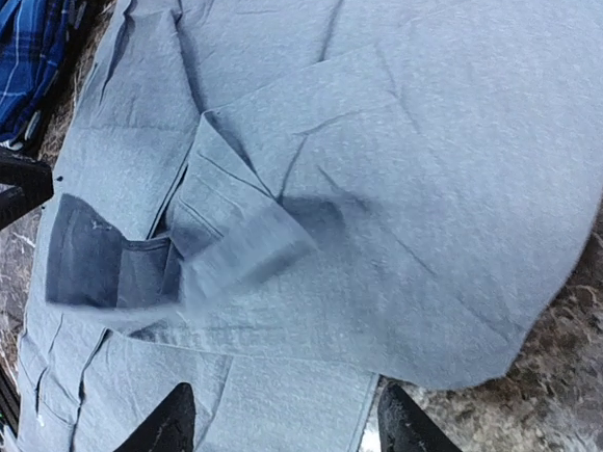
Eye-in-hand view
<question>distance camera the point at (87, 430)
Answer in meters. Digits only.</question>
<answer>0.211</answer>
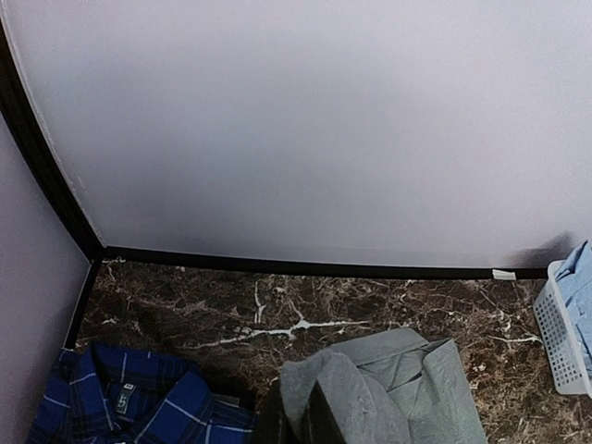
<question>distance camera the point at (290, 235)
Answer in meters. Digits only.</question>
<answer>0.490</answer>
